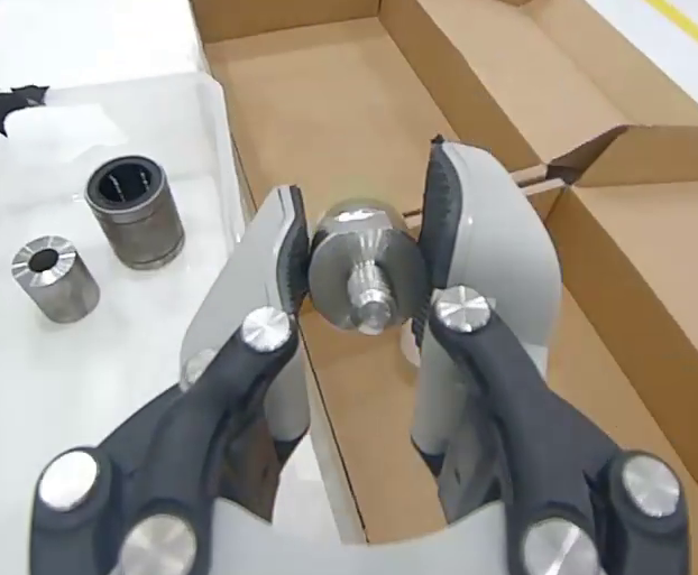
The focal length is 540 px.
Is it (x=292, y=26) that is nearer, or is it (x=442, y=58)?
(x=442, y=58)

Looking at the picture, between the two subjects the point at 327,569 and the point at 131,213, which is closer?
the point at 327,569

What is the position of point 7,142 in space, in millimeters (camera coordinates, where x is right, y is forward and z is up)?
(-242, 376, 101)

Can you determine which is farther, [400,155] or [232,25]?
[232,25]

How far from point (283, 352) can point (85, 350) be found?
1.084ft

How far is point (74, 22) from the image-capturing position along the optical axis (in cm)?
54.5

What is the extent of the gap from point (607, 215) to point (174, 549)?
362 millimetres

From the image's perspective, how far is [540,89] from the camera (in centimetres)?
46.1

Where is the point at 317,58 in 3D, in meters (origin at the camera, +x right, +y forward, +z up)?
(-0.037, 0.522, 0.234)

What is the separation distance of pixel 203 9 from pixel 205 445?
528mm

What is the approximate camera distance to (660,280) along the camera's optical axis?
33.5cm

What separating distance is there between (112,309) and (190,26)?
0.333 metres

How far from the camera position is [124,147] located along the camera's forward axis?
405 mm

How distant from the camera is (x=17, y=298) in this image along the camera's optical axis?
0.389 metres

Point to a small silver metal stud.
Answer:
(357,269)

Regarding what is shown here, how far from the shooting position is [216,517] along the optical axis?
6.9 centimetres

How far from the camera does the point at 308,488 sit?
13.39 inches

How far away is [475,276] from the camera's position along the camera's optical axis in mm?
102
